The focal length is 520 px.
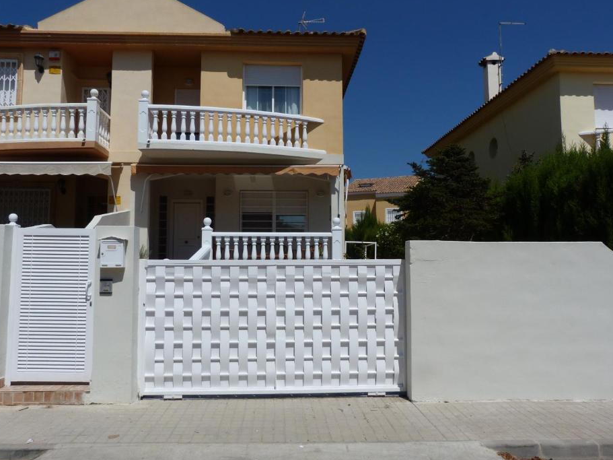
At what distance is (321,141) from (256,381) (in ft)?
28.3

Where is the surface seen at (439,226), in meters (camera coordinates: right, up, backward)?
(3.59, 0.09, -14.09)

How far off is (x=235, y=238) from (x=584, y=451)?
7456mm

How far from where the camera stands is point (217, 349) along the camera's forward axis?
7.32 meters

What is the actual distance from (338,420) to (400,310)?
6.20ft

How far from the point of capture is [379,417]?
6.58 m

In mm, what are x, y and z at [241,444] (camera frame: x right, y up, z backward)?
(-701, -2328, -5660)

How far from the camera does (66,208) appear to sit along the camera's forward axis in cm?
1555

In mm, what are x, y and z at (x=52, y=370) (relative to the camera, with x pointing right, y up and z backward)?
(-3480, -1920, -7136)

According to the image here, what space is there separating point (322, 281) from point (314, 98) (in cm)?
841

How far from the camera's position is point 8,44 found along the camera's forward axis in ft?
47.4

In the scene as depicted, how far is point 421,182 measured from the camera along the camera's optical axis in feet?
49.4

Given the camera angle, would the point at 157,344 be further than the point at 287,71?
No

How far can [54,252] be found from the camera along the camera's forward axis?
7229 millimetres

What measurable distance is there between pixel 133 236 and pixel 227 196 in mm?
8012

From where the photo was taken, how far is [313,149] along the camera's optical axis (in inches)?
565

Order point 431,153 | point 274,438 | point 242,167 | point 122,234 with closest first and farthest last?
point 274,438
point 122,234
point 242,167
point 431,153

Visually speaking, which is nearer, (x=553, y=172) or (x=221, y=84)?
(x=553, y=172)

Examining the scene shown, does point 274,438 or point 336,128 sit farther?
point 336,128

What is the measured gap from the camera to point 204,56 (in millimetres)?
14466

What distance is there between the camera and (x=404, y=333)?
7509 mm

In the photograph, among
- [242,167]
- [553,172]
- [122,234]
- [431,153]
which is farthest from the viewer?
[431,153]

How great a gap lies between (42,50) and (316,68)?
25.2ft
